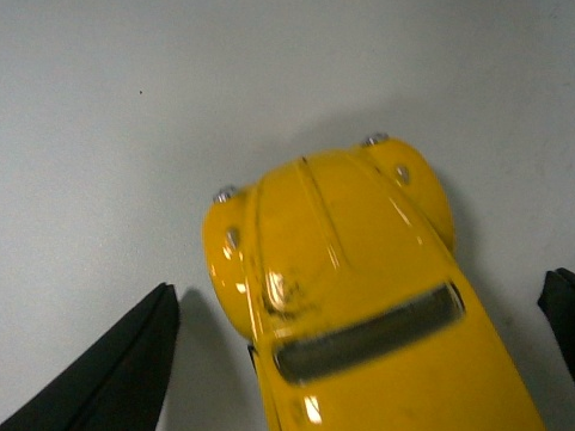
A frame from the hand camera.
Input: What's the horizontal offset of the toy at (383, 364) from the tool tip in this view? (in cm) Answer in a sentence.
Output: Compared with the fingertips, the toy at (383, 364) sits off to the side by 0.5 cm to the right.
